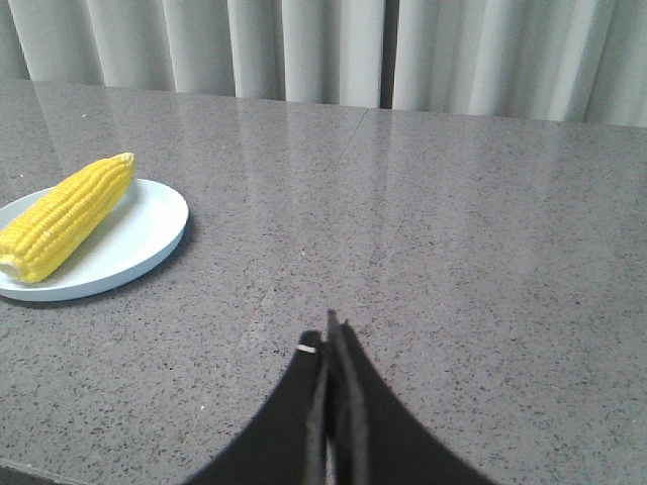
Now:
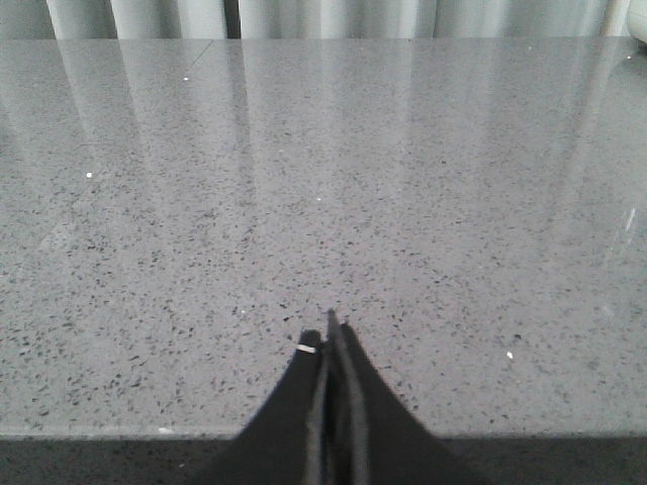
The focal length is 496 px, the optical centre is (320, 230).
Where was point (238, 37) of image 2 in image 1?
[389, 107]
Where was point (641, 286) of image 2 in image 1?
out of view
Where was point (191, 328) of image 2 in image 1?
hidden
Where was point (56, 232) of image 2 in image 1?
[250, 330]
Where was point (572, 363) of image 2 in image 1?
out of view
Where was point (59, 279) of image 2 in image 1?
[255, 380]
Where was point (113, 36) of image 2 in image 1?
[282, 96]
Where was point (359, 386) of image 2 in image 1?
on the gripper
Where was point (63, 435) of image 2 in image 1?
out of view
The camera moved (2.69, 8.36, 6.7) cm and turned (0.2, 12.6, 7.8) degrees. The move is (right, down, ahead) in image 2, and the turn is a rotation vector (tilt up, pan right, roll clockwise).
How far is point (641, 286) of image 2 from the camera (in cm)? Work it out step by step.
Same point in image 1: out of view, so can't triangulate
Depth ~ 23.4 cm
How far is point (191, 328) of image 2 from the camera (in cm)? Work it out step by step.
Same point in image 1: hidden, so can't triangulate
Depth ~ 21.0 cm
